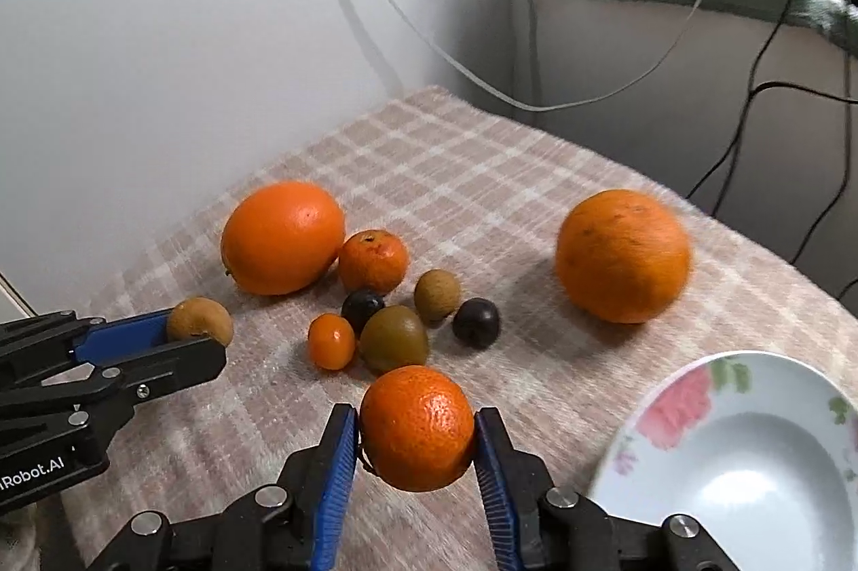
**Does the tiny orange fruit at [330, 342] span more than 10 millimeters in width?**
yes

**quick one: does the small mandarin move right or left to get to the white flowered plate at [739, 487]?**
right

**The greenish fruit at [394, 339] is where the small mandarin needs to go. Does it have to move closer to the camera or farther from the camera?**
farther

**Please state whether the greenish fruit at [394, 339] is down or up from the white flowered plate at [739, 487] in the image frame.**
up

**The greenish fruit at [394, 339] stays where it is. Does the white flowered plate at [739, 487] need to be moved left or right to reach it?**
left

